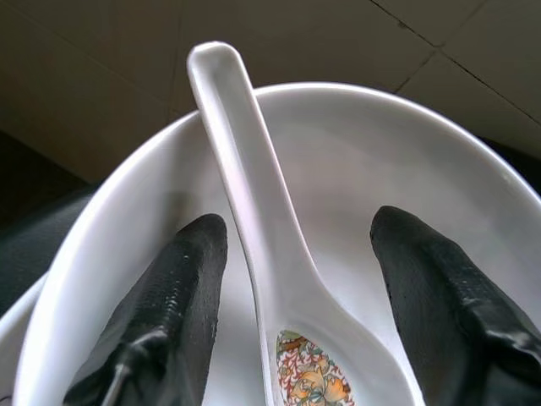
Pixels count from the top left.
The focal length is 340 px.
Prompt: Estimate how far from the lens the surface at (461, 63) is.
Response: About 234 millimetres.

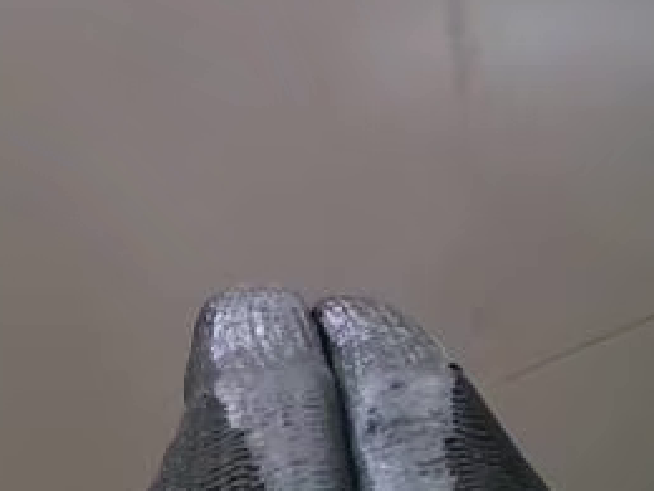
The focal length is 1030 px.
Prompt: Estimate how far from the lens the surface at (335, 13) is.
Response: About 273 millimetres.

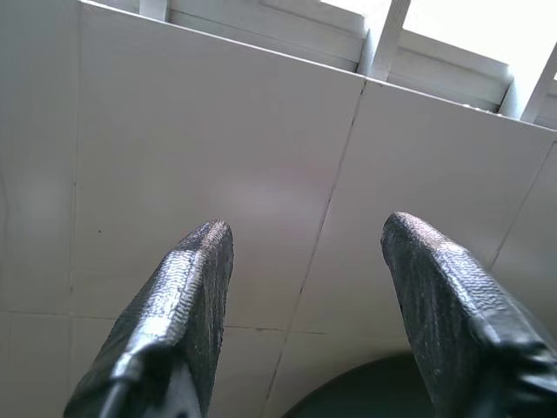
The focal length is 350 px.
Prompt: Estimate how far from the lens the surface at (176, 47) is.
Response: About 225 millimetres.

